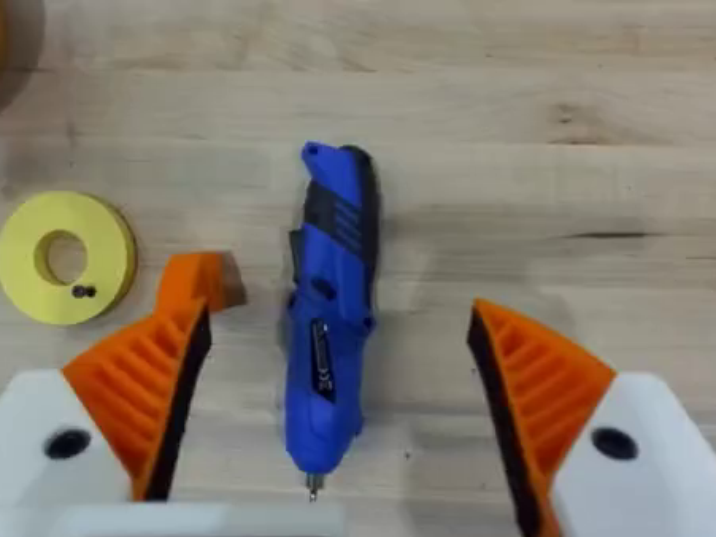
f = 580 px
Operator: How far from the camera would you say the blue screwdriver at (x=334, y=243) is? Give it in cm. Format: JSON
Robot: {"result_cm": 34.8}
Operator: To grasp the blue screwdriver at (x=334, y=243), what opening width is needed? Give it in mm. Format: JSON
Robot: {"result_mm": 52}
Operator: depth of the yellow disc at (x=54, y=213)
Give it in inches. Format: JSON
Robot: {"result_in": 14.9}
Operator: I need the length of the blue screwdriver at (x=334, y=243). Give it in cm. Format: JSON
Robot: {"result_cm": 19.8}
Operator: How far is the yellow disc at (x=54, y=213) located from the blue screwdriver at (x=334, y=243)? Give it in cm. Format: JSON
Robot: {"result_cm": 18.6}
